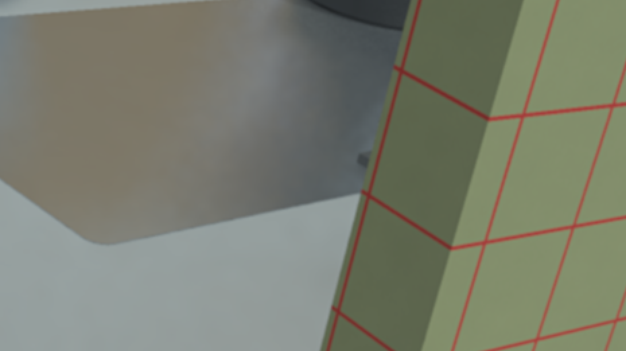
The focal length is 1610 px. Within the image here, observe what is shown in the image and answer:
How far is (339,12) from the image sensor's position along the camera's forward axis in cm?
113.9

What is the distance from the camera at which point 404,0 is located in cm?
112.8

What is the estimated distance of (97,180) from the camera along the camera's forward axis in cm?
78.8

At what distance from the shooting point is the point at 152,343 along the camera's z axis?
25.68 inches

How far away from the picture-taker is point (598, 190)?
0.842 ft

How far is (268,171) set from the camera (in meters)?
0.85

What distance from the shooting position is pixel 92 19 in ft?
3.33

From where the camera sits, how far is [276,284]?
0.73 metres

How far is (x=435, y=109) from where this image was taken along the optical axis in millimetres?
238
